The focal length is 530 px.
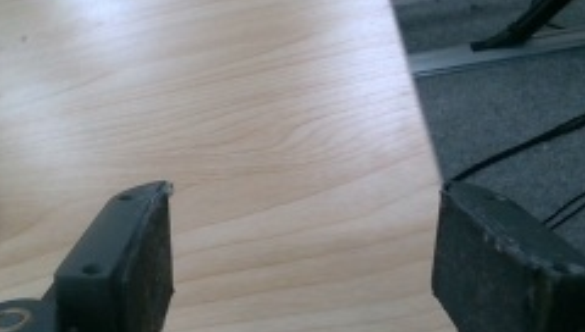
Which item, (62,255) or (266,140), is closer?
(62,255)

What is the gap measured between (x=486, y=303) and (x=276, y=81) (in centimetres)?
17.0

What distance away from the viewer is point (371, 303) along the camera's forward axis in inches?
5.88

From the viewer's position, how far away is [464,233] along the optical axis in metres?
0.091

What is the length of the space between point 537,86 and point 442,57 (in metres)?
0.249

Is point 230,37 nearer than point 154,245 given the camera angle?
No

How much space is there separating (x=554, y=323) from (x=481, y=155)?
1.104 metres

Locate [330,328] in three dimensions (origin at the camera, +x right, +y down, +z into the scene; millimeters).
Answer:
(10, 45, 146)

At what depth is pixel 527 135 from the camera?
3.701 feet

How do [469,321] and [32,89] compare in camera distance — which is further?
[32,89]

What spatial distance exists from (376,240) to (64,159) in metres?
0.144

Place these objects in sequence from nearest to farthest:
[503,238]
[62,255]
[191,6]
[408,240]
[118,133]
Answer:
[503,238]
[408,240]
[62,255]
[118,133]
[191,6]

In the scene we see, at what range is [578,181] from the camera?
1015 mm

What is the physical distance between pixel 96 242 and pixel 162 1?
28.0 cm

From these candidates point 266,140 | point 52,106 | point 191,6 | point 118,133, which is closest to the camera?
point 266,140

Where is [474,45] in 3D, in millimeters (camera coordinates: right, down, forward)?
(454, -302, 1378)

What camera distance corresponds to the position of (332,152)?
0.198 m

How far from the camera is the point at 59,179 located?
0.219 meters

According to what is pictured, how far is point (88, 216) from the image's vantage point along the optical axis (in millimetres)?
198

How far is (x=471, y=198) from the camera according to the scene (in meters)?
0.095

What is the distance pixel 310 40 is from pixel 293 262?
0.427ft

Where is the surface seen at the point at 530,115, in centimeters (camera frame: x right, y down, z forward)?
(50.7, -10.5, 117.0)

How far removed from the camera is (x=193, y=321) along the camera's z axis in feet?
0.512
